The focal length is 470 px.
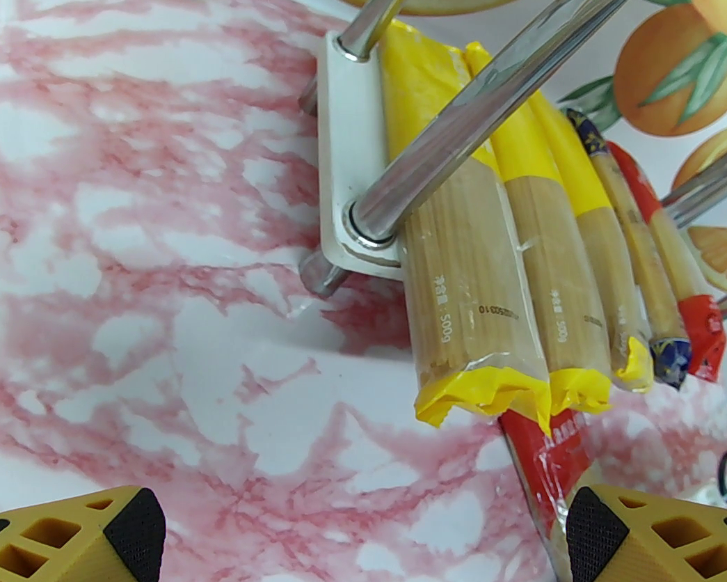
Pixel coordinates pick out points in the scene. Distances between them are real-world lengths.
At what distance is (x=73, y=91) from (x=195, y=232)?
5.77 inches

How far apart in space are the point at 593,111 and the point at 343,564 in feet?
2.170

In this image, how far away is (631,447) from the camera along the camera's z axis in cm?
38.8

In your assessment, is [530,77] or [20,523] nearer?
[20,523]

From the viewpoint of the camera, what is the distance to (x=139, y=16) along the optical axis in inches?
12.29

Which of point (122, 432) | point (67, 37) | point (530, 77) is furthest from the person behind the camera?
point (67, 37)

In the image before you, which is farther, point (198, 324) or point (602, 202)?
point (602, 202)

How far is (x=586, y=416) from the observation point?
0.368 m

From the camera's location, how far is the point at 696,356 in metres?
0.328

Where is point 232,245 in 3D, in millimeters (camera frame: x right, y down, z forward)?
(-78, -27, 271)

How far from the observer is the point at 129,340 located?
0.708 ft

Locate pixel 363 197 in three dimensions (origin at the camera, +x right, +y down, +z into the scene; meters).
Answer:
(0.000, -0.045, 0.226)

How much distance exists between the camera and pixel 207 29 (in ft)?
1.130

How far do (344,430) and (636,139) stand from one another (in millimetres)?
678

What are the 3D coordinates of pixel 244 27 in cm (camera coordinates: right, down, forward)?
(-10.9, -24.0, 36.9)

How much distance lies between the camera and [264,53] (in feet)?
1.192

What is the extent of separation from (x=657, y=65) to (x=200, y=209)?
2.068 ft

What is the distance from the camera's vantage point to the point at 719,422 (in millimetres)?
549

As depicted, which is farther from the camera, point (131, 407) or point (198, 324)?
point (198, 324)

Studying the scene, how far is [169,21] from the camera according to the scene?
0.326 metres

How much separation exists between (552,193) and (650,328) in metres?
0.140

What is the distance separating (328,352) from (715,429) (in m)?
0.637

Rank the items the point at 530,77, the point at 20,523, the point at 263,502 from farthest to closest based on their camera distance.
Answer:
the point at 263,502 > the point at 530,77 > the point at 20,523
